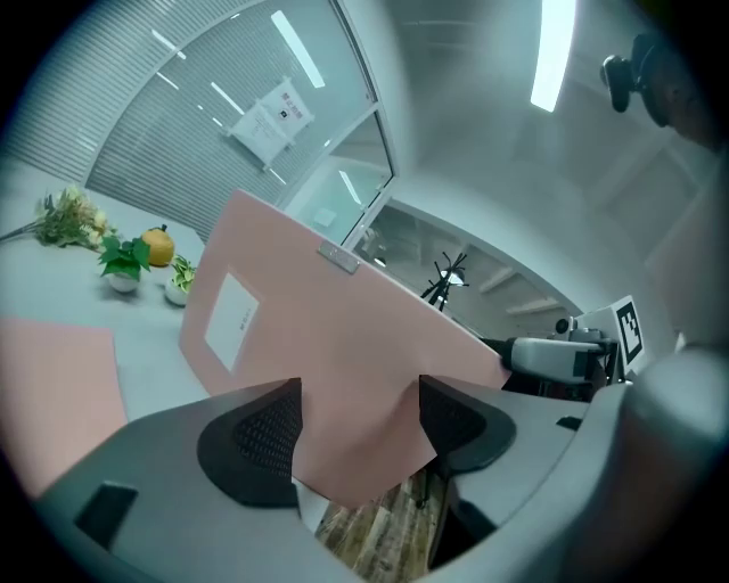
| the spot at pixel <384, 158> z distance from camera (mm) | 1673 |
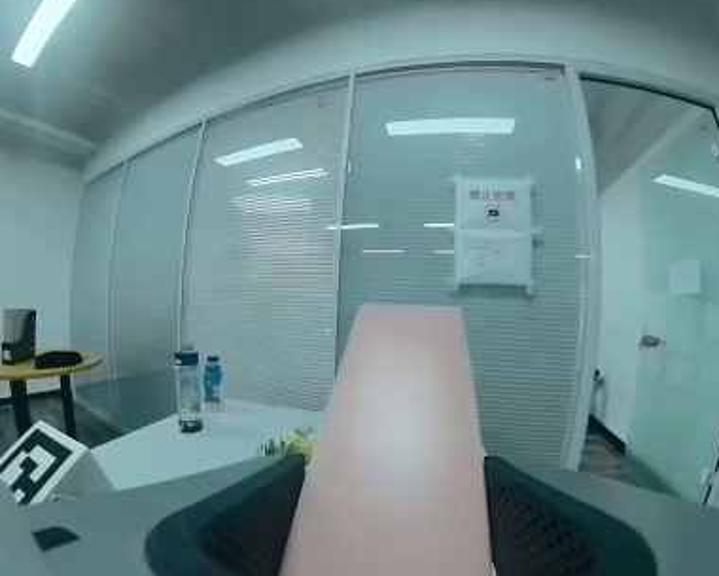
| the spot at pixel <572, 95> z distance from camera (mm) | 999 |
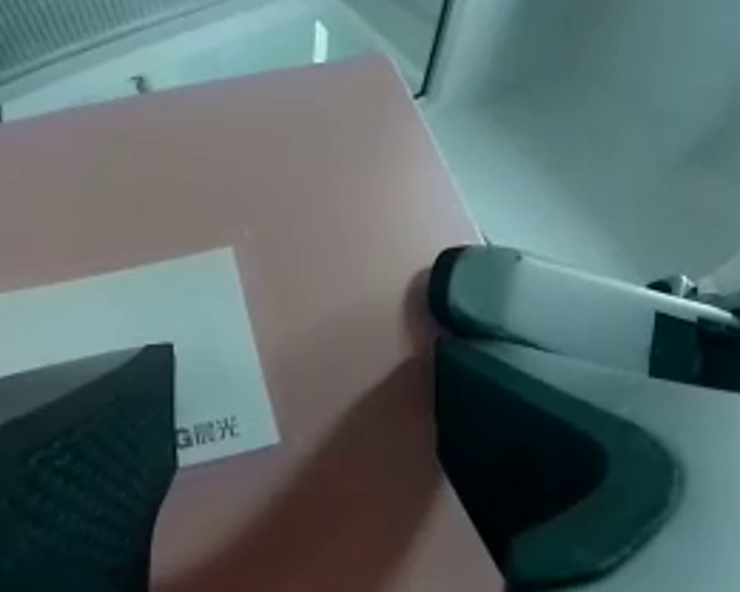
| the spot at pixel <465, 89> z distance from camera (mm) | 2269 |
